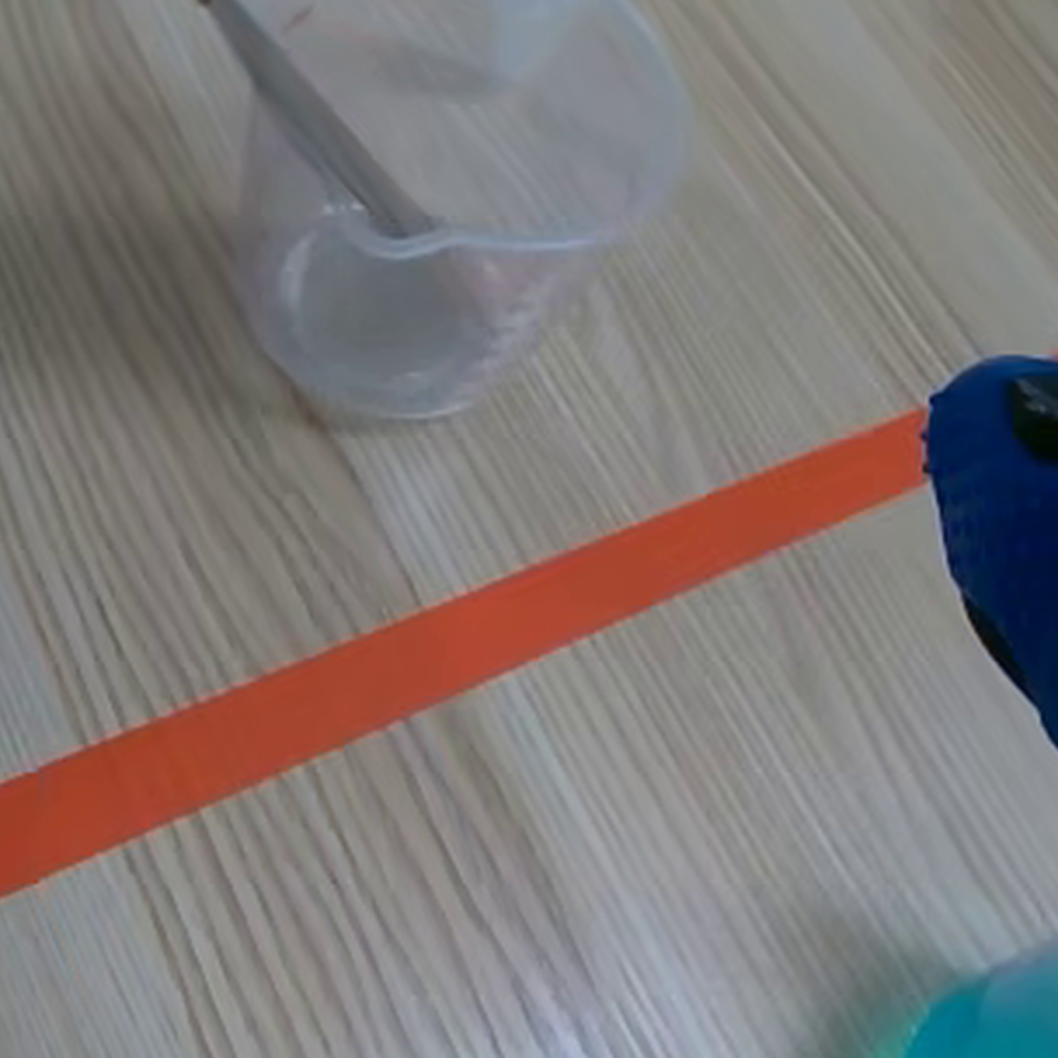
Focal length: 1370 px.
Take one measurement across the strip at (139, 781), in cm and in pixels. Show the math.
Real span: about 1.9 cm
Endpoints: (120, 736), (159, 825)
Span in the image = sqrt((159 - 120)^2 + (825 - 736)^2) = 97 px
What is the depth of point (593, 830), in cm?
29.2
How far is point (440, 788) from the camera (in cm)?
28.6
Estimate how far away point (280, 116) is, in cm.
26.8
